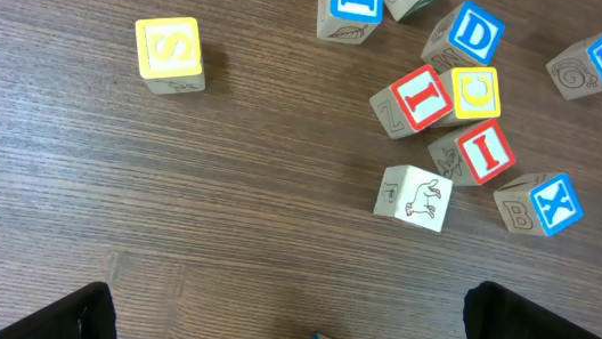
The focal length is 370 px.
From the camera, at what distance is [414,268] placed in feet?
0.755

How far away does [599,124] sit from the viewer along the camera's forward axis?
0.265m

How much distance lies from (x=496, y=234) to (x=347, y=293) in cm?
10.8

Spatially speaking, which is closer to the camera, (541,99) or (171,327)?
(171,327)

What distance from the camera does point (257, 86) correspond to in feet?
0.717

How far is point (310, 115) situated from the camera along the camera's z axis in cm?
22.4

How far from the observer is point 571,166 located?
0.258 meters

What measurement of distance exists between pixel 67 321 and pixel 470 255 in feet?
0.747

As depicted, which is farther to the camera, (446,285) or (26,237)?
(446,285)

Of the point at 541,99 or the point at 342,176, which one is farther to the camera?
the point at 541,99

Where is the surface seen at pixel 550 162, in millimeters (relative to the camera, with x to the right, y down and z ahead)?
(171, -5, 255)

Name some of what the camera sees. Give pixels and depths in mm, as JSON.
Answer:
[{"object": "whitish animal cube", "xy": [413, 198], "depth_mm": 200}]

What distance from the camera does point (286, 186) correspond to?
0.218 m

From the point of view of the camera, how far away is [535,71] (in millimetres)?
257

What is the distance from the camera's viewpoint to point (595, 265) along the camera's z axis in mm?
256

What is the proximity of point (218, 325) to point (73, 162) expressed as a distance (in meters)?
0.119

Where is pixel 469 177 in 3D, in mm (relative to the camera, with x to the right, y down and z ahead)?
(96, 5, 212)

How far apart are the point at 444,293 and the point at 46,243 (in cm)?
23.1
